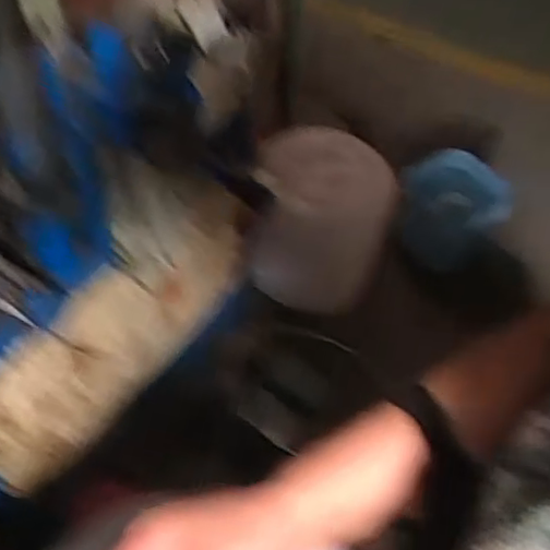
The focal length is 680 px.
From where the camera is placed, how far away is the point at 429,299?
5.149 ft

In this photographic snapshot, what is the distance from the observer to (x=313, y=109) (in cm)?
188.6

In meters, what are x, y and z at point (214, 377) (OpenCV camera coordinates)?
(-0.127, 0.215, 1.423)

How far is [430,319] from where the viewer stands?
1.556m

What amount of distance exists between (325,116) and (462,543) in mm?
1591

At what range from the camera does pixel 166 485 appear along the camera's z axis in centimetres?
125.1

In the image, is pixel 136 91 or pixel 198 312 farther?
pixel 198 312

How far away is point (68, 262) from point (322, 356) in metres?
0.677

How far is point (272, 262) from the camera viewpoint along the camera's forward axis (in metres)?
1.462

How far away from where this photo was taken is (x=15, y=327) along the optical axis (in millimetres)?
844

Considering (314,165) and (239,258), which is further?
(314,165)

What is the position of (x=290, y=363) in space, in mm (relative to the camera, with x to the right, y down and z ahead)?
(35, 193, 1466)

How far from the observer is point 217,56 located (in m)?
1.016

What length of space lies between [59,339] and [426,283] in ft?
3.061

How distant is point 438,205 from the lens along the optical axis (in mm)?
1626

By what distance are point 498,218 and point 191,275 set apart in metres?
0.865

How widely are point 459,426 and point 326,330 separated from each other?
3.684 ft

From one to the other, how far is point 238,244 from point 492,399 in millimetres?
875

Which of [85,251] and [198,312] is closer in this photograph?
[85,251]

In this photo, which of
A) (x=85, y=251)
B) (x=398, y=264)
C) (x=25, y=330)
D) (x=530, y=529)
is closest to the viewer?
(x=530, y=529)

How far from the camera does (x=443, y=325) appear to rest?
5.095 feet

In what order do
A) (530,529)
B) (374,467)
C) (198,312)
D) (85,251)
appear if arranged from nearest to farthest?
1. (530,529)
2. (374,467)
3. (85,251)
4. (198,312)

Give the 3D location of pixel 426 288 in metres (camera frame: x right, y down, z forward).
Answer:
(0.355, 0.032, 1.578)
